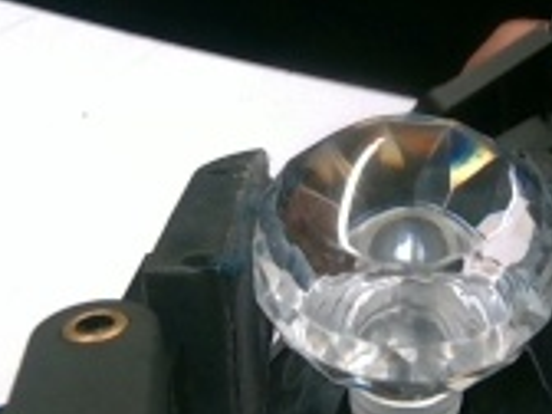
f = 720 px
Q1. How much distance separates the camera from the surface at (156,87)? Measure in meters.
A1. 0.488 m

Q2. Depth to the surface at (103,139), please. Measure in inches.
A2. 16.8 in

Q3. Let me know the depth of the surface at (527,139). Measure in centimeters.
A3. 15.6 cm

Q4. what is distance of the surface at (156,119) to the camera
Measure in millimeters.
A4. 451 mm

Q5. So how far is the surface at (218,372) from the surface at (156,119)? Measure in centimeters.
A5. 38.1 cm

